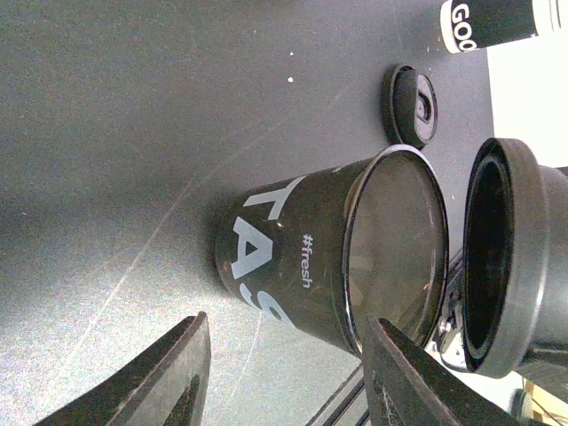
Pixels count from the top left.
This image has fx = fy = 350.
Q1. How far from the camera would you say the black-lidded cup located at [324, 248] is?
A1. around 11.4 centimeters

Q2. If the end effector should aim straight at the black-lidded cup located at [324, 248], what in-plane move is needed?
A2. 1.2 centimeters right, 1.2 centimeters up

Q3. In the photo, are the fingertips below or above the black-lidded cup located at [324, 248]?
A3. below

